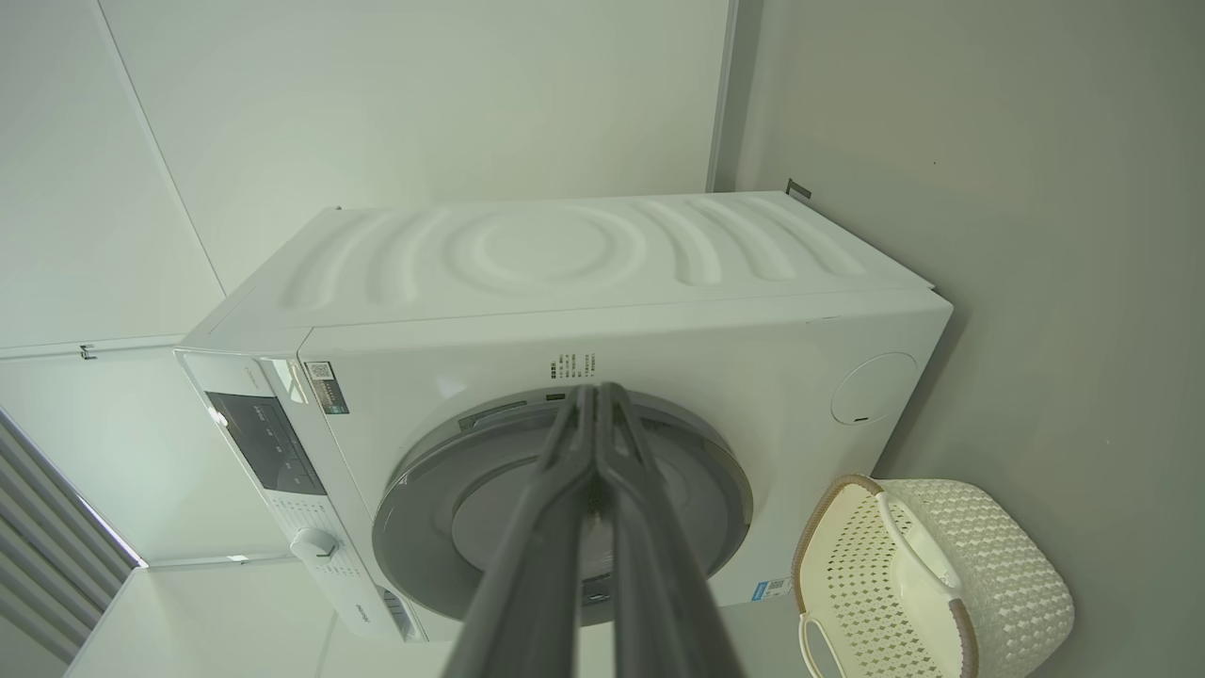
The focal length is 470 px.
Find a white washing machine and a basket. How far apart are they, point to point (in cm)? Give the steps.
White washing machine: at (387, 361), depth ~ 43.5 cm
Basket: at (897, 624), depth ~ 61.2 cm
Offset across the image ~ 69.5 cm
Depth offset = 61.2 - 43.5 = 17.7 cm
Total distance = sqrt(offset across the image**2 + depth offset**2) = sqrt(69.5**2 + 17.7**2) = 71.7 cm
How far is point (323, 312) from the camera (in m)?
0.471
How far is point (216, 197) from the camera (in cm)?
89.9
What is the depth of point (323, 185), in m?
0.918
